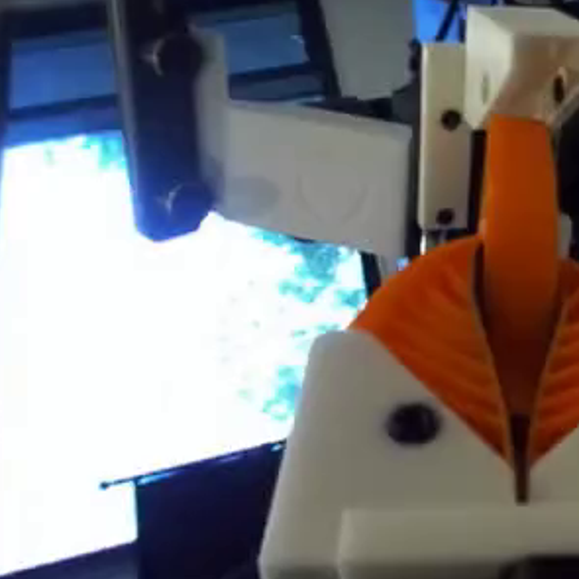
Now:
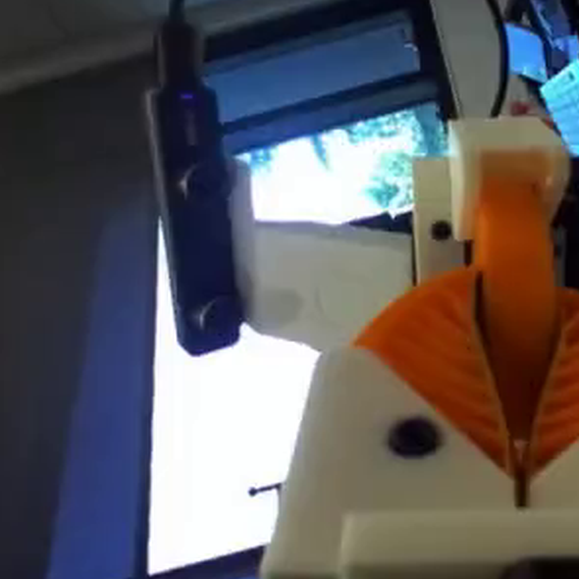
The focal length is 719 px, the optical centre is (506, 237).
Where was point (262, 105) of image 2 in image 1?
hidden
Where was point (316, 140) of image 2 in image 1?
hidden
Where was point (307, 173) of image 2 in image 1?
hidden
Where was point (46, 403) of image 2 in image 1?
out of view
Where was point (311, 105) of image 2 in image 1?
hidden
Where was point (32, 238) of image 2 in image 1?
out of view
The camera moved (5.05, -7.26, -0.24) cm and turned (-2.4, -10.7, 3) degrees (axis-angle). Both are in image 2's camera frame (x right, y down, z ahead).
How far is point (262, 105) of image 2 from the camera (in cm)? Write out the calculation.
In image 1: hidden, so can't triangulate
Depth by eye ~ 162.4 cm
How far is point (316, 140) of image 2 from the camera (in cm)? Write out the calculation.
In image 1: hidden, so can't triangulate
Depth by eye ~ 166.2 cm
